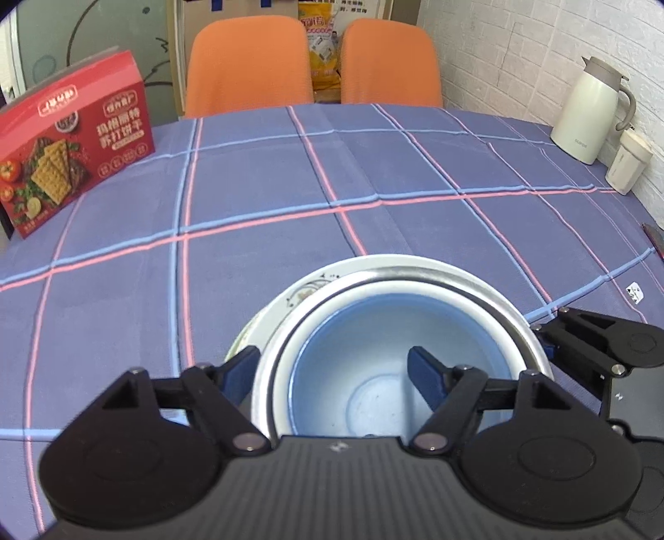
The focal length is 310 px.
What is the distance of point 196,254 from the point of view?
234mm

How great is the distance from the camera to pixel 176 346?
18.2 centimetres

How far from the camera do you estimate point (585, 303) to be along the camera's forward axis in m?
0.25

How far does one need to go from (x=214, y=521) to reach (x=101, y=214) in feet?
1.12

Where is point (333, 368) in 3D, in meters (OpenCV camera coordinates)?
(-0.005, 0.042, 0.137)

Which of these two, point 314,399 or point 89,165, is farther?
point 89,165

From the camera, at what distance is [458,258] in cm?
26.3

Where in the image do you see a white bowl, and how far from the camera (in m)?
[316,328], 0.126 m

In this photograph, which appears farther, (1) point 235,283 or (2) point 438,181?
(2) point 438,181

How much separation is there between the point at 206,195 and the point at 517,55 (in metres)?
0.98

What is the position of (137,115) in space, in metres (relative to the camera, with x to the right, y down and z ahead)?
(-0.258, -0.201, 0.283)

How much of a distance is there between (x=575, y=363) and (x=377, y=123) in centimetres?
42.1

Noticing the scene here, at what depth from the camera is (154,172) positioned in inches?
12.07

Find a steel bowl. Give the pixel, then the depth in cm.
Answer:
[490, 303], 13.9 cm

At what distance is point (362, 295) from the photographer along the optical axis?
0.448 ft

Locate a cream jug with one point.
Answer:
(589,112)

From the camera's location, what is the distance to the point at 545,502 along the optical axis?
0.04 m

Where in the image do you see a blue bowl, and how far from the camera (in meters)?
[394, 370], 0.149 meters

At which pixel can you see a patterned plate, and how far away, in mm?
(299, 295), 139 mm

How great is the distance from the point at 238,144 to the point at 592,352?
406 millimetres

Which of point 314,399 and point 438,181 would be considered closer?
point 314,399

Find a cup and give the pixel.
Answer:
(629,162)

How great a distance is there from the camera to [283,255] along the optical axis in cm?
24.3
